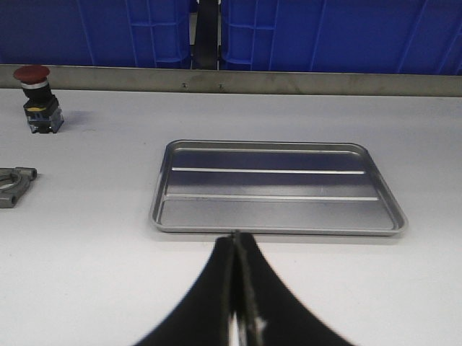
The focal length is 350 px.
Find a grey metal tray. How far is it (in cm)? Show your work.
Pixel: (267, 187)
Endpoints: (158, 186), (389, 189)
Size in the image = sqrt((389 - 158)^2 + (189 - 186)^2) = 231 px
Real size ≈ 23.8 cm
Depth = focal length * real size / size in the image = 350 * 23.8 / 231 = 36.1 cm
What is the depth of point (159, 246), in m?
0.308
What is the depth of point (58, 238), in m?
0.312
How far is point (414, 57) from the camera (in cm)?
54.3
